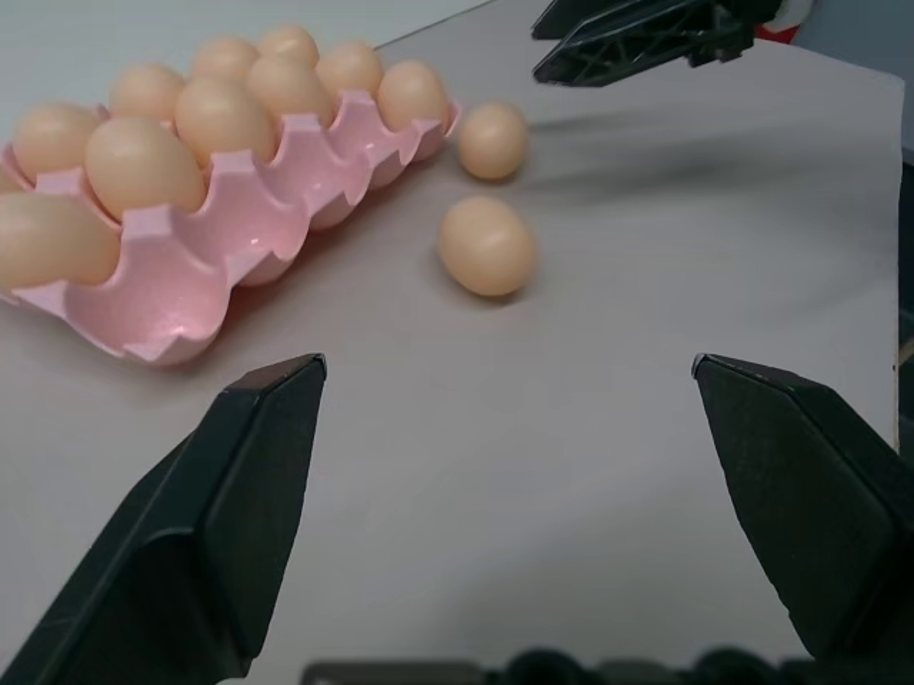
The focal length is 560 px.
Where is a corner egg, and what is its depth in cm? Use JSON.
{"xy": [220, 117], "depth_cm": 23.5}
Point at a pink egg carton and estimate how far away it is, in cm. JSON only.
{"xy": [160, 310], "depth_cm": 20.0}
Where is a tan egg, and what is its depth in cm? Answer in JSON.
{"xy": [52, 134], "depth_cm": 21.4}
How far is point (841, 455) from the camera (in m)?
0.066
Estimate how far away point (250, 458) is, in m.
0.068
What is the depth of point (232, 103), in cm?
23.9
